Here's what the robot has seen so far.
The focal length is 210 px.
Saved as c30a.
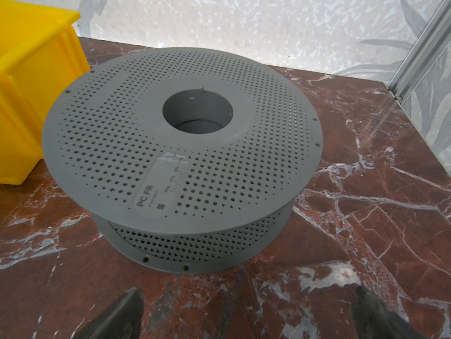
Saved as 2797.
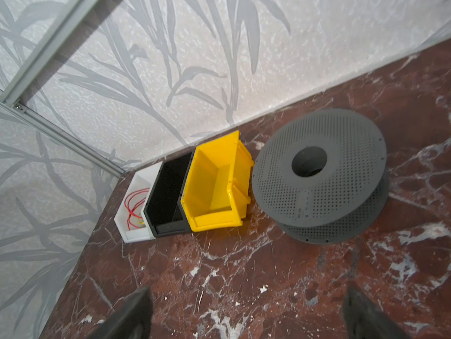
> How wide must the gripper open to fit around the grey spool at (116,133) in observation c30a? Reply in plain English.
Around 21.0 centimetres across.
